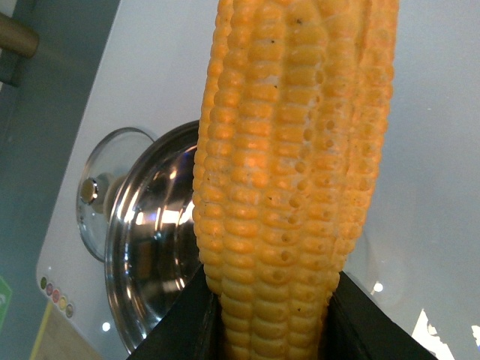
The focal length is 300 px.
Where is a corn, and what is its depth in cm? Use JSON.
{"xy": [297, 97], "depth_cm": 6.3}
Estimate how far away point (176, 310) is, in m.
0.064
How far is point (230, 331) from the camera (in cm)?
7.1
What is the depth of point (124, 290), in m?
0.311
